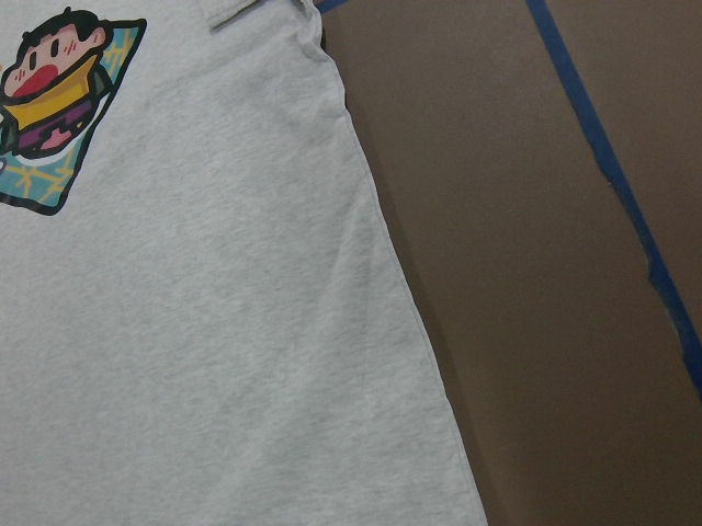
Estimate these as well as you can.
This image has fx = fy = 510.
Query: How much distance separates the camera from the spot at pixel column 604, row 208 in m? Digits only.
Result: 0.270
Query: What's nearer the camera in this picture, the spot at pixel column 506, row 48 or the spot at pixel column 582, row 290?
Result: spot at pixel column 582, row 290
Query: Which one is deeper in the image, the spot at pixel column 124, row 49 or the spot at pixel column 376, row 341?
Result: spot at pixel column 124, row 49
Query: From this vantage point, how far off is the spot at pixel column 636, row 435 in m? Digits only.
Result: 0.239
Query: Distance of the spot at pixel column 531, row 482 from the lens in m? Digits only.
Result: 0.249
